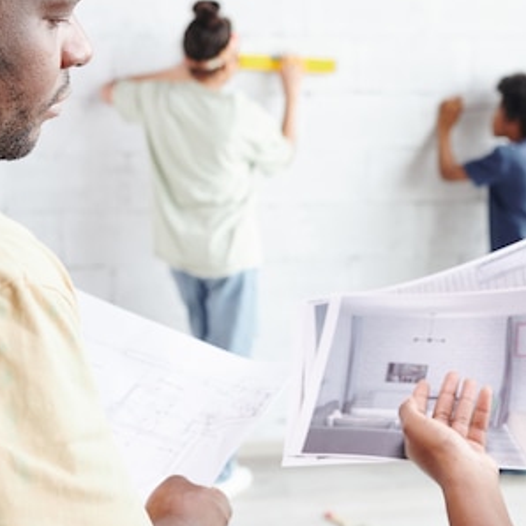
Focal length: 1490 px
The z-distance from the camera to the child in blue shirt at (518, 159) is 4.49 m.
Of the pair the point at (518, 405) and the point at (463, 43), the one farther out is the point at (463, 43).
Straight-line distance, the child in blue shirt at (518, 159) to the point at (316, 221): 0.67 m.
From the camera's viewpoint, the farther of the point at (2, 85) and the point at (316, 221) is the point at (316, 221).
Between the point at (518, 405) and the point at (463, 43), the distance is 2.49 m.
